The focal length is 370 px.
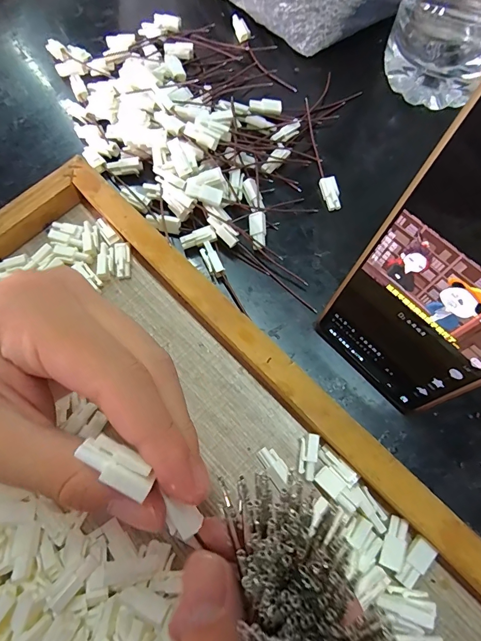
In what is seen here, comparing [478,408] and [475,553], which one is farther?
[478,408]

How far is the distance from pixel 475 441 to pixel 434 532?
65 mm

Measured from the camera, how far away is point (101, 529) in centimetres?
20.3

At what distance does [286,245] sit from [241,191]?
0.173 ft

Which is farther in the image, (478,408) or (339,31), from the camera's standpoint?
(339,31)

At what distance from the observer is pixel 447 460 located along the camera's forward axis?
218mm

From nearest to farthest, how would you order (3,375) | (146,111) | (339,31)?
1. (3,375)
2. (146,111)
3. (339,31)

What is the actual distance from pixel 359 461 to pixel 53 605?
0.537ft

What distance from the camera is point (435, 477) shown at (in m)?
0.21

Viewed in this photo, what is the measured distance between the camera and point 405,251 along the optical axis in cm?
15.8

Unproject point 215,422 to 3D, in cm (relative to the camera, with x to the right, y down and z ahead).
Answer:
(-1.5, 6.2, 22.4)

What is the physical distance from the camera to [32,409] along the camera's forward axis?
0.12 metres

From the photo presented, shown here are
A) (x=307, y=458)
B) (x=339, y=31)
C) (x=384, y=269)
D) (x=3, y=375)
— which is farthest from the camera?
(x=339, y=31)

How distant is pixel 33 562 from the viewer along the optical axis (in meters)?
0.18

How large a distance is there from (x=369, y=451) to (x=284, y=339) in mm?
83

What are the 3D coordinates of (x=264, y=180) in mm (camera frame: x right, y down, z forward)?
(18, -107, 282)

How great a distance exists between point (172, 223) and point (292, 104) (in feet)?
0.48

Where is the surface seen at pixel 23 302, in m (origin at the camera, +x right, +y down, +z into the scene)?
(-0.068, -0.005, 0.114)

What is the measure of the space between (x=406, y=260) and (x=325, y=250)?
10.9 cm

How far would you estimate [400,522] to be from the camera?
197mm

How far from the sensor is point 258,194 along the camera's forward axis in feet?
0.90

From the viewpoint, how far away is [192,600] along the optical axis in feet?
0.39

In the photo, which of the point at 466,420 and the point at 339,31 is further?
the point at 339,31
